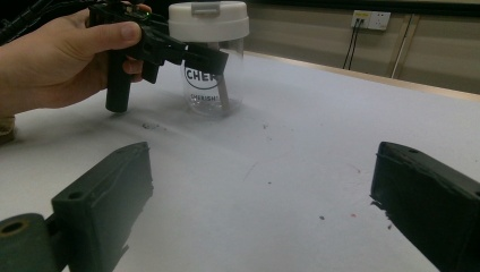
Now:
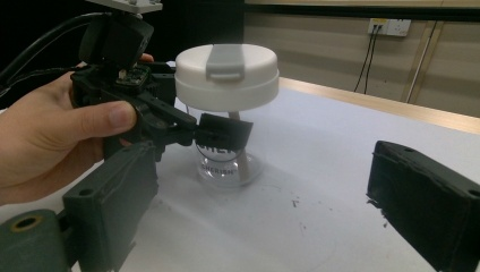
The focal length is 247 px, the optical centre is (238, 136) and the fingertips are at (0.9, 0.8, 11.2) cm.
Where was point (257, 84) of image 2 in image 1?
[230, 20]
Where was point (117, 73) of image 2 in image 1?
[125, 8]
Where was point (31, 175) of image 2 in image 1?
[57, 79]
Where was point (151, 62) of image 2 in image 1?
[151, 14]
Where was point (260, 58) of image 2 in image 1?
[233, 3]
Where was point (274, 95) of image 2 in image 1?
[244, 33]
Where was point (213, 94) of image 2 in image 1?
[196, 27]
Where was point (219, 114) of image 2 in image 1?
[201, 45]
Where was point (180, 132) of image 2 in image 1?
[173, 49]
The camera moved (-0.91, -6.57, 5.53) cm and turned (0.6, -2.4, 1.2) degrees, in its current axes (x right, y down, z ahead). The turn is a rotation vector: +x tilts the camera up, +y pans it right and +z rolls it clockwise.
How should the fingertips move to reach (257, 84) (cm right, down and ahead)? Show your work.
Same point in image 1: (230, 20)
Lens distortion: small
Corrected for the turn = (230, 20) rotated by (-0.6, 2.4, -1.2) degrees = (238, 23)
Disparity in y = 23 − 84 = -61 px
Pixels from centre = 23 − 136 = -113 px
Depth = (focal length × move down − pixels from centre × move ahead) ÷ disparity = (247 × (-6.57) − (-113) × 5.53) ÷ (-61) = (-1622.79 − (-624.89)) ÷ (-61) = -997.9 ÷ (-61) = 16.4 cm
Right of the camera = (x − centre x) × depth ÷ focal length = (257 − 238) × 16.4 ÷ 247 = 1.3 cm
Down from the camera = (y − centre y) × depth ÷ focal length = (84 − 136) × 16.4 ÷ 247 = -3.5 cm
From the fingertips = (right, down, depth) − fingertips = (1.3, -3.5, 16.4) − (0.9, 0.8, 11.2) = (0.4, -4.3, 5.2) cm
If I closed now, would that point be between the fingertips? no
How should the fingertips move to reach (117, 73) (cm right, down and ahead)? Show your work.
Same point in image 1: (125, 8)
Lens distortion: small
Corrected for the turn = (125, 8) rotated by (-0.6, 2.4, -1.2) degrees = (135, 16)
Disparity in y = 16 − 73 = -57 px
Pixels from centre = 16 − 136 = -120 px
Depth = (focal length × move down − pixels from centre × move ahead) ÷ disparity = (247 × (-6.57) − (-120) × 5.53) ÷ (-57) = (-1622.79 − (-663.6)) ÷ (-57) = -959.19 ÷ (-57) = 16.8 cm
Right of the camera ≈ -8.4 cm
Down from the camera ≈ -4.4 cm
From the fingertips = (right, down, depth) − fingertips = (-8.4, -4.4, 16.8) − (0.9, 0.8, 11.2) = (-9.3, -5.2, 5.6) cm
If I closed now, would that point be between the fingertips? no
